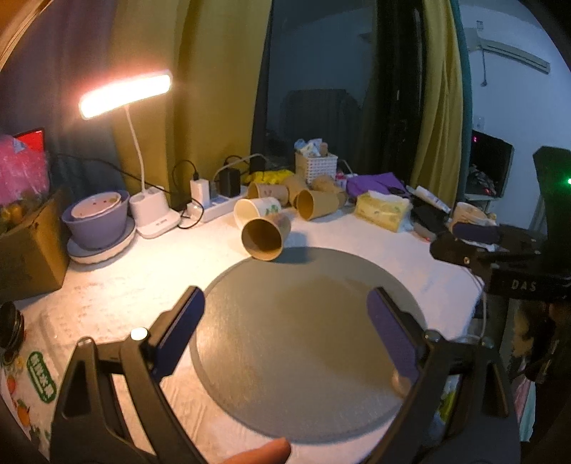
1. The brown paper cup located at 314,203 width (cm)?
5.7 cm
2. Estimate the distance from the camera to the round grey plate located at 288,352. (Unit: cm)
21.7 cm
3. What is the longest measurement of the brown paper cup located at 314,203 (cm)?
9.8 cm
